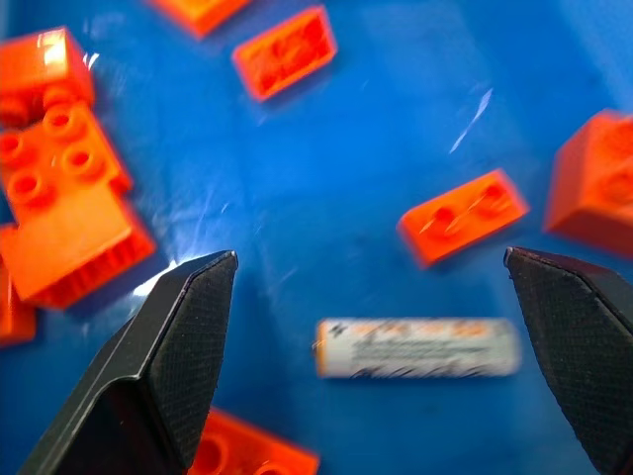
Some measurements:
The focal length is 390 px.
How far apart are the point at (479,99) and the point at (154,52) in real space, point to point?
About 11.9 centimetres
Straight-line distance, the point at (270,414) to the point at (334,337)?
About 2.6 centimetres
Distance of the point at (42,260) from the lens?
About 9.7 centimetres
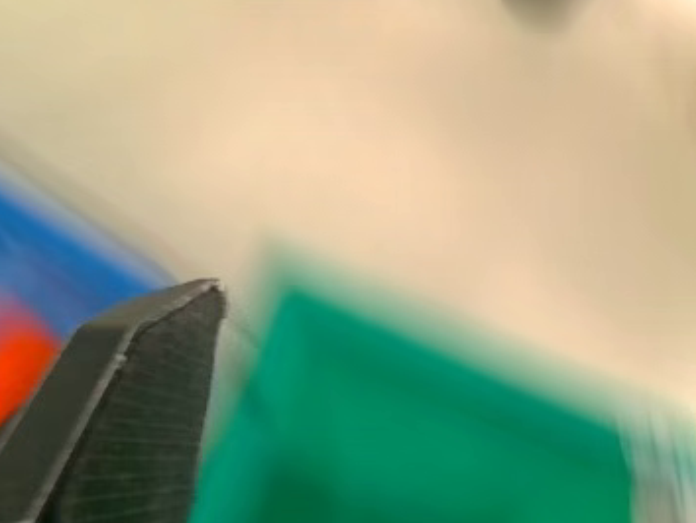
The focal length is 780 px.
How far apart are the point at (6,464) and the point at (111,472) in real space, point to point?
About 0.9 centimetres
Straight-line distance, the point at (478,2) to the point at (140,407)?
About 42.7 centimetres
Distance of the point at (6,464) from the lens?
About 6.1 centimetres
